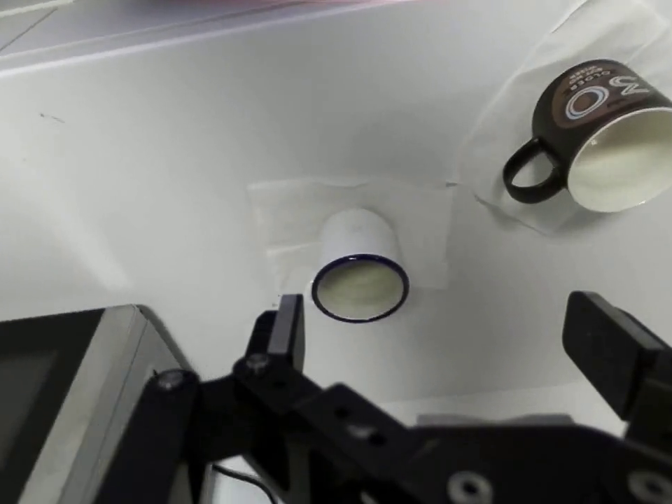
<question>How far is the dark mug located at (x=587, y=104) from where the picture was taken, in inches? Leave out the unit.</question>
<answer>13.9</answer>
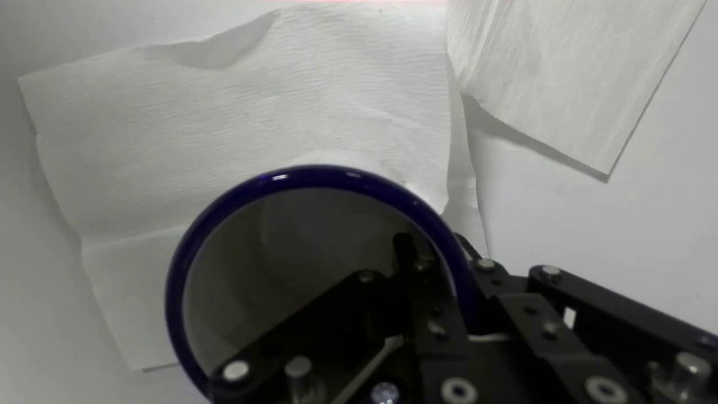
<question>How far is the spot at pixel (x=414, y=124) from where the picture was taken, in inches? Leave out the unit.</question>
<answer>7.0</answer>
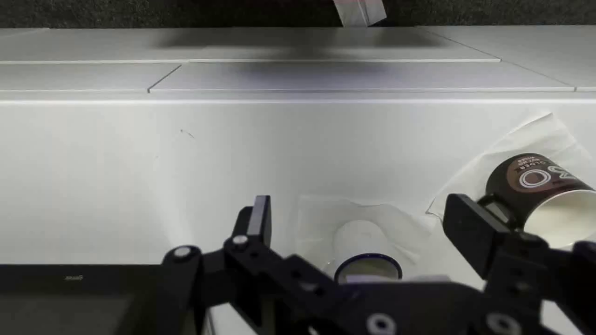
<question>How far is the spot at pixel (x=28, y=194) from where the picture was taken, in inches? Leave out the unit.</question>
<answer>18.5</answer>
